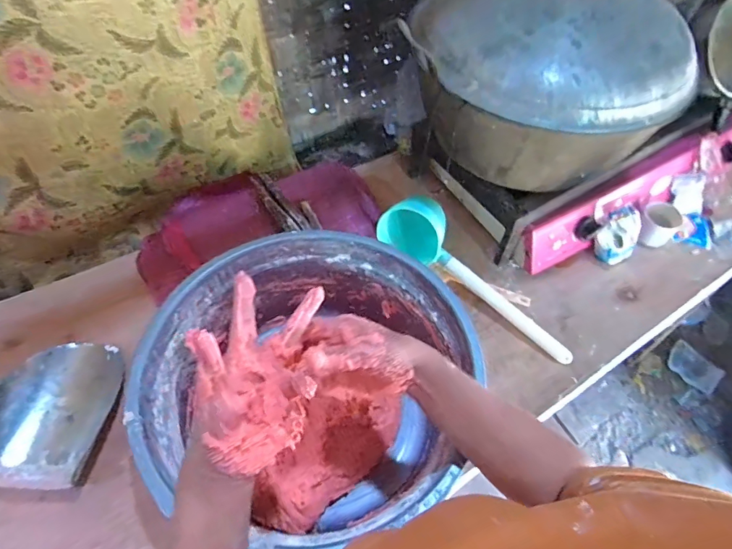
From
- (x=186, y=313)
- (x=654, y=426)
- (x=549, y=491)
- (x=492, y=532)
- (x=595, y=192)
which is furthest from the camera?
(x=654, y=426)

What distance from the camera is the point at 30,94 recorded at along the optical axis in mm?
639

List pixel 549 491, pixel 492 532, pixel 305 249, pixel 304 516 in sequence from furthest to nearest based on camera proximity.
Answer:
pixel 305 249, pixel 304 516, pixel 549 491, pixel 492 532

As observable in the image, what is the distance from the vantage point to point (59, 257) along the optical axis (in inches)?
33.88

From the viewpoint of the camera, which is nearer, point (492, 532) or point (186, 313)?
point (492, 532)

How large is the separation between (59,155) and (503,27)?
2.312 ft

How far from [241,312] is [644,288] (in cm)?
78.3

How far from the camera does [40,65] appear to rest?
2.051ft

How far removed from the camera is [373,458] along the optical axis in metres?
0.593

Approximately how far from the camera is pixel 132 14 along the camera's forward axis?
25.24 inches

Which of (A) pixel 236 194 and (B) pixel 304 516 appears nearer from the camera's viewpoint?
(B) pixel 304 516

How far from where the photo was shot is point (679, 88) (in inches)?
24.02

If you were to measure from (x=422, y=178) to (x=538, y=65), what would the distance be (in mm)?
393

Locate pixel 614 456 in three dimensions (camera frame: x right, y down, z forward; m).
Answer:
(0.917, 0.674, 1.494)

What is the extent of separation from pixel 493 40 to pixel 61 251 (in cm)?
84.4

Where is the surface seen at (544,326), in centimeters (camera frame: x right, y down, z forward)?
(32.9, 9.7, 76.4)

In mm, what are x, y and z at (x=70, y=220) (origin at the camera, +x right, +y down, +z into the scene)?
(-512, -90, 796)

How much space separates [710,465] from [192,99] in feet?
6.530

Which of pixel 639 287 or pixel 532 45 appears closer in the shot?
pixel 532 45

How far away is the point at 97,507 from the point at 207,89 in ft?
2.171

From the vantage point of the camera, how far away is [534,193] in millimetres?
741

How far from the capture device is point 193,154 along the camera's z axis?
2.806 ft

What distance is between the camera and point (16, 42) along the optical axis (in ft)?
1.959
